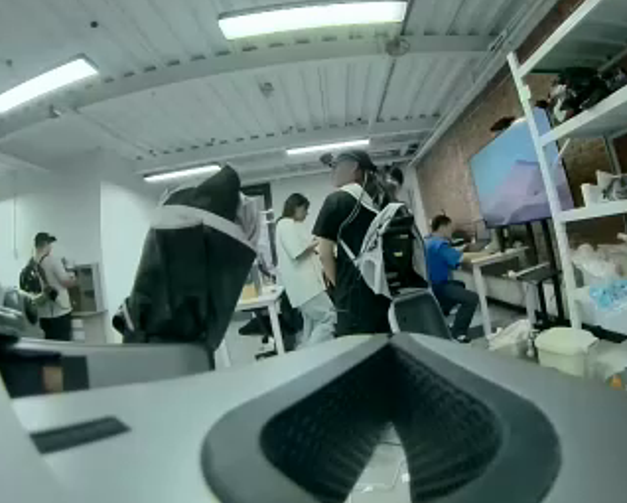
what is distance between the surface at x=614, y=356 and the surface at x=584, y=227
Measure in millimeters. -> Close to 1001 mm.
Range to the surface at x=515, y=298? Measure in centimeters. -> 272.4 cm, roughly.
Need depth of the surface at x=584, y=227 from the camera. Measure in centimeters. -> 159.3 cm from the camera.
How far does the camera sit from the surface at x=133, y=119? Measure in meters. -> That's 3.375 m.
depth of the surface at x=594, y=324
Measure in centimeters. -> Approximately 159.7 cm.
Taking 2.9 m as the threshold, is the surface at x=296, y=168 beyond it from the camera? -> yep
